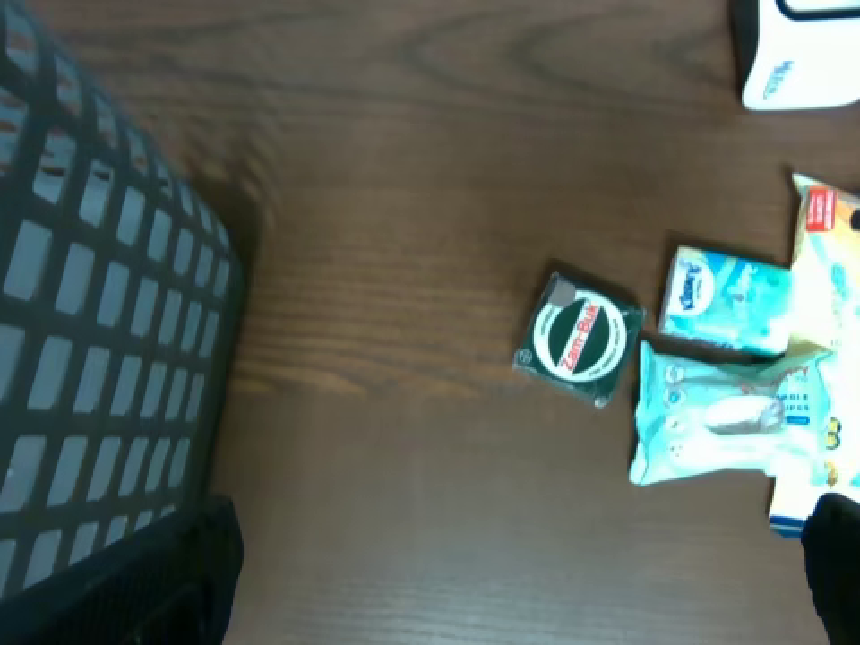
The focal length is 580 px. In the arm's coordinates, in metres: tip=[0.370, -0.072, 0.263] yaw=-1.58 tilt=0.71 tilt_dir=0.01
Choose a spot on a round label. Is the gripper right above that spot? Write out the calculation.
Round label: at (577, 332)
Spot straight below the gripper: (519, 487)
Error right in the picture ≈ 0.035 m
Error up in the picture ≈ 0.091 m
Picture right, in the arm's axes = (cos(yaw), sin(yaw)) = (cos(-1.58), sin(-1.58)) = (-0.009, -1.000)
Picture up, in the arm's axes = (-sin(yaw), cos(yaw)) = (1.000, -0.009)
Move = error right · picture right + error up · picture up = 0.035 · (-0.009, -1.000) + 0.091 · (1.000, -0.009) = (0.091, -0.036) m
Target = tip + move = (0.370, -0.072) + (0.091, -0.036) = (0.461, -0.108) m
Length of the move = √(0.091² + (-0.036)²) = 0.098 m
Lined up (within 0.02 m)? 0.098 ≥ 0.02, so no
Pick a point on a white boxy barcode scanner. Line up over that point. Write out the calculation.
White boxy barcode scanner: at (817, 45)
Spot straight below the gripper: (519, 487)
Error right in the picture ≈ 0.181 m
Error up in the picture ≈ 0.263 m
Picture right, in the arm's axes = (cos(yaw), sin(yaw)) = (cos(-1.58), sin(-1.58)) = (-0.009, -1.000)
Picture up, in the arm's axes = (-sin(yaw), cos(yaw)) = (1.000, -0.009)
Move = error right · picture right + error up · picture up = 0.181 · (-0.009, -1.000) + 0.263 · (1.000, -0.009) = (0.261, -0.183) m
Target = tip + move = (0.370, -0.072) + (0.261, -0.183) = (0.631, -0.255) m
Length of the move = √(0.261² + (-0.183)²) = 0.319 m
Lined up to begin with (within 0.02 m)? 0.319 ≥ 0.02, so no
